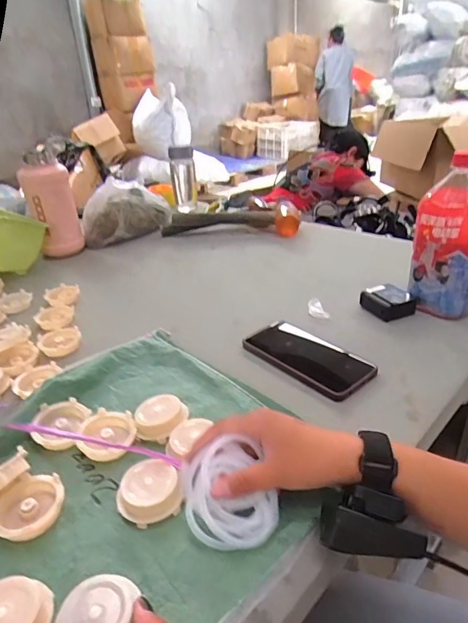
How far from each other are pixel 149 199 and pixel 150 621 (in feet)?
2.81

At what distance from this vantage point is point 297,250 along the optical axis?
0.88m

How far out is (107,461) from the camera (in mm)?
407

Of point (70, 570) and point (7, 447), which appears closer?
point (70, 570)

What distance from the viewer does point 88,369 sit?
504 mm

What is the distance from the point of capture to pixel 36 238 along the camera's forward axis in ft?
2.62

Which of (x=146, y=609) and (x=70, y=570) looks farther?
(x=70, y=570)

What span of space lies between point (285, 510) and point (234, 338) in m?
0.27

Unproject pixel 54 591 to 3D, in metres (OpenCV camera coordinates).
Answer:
(-0.130, 0.203, 0.304)

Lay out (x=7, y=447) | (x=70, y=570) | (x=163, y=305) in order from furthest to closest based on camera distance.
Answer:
(x=163, y=305) → (x=7, y=447) → (x=70, y=570)

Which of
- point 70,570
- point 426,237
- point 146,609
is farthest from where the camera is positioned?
point 426,237

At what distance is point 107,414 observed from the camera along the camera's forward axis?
44.3 centimetres

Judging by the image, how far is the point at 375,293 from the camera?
0.62 meters

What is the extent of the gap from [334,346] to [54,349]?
38.1 centimetres

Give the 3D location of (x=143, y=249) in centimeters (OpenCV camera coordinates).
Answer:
(-20.6, -14.2, 96.0)

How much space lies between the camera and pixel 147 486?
35.9 centimetres

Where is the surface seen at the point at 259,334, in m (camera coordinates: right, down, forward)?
(0.035, 0.032, 0.575)

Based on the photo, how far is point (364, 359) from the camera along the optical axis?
537mm

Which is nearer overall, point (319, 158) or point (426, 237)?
point (426, 237)

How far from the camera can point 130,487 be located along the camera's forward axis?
35.5 cm

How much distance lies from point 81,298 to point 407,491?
0.61m

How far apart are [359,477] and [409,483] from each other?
36 mm

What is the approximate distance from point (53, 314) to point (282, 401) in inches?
15.50
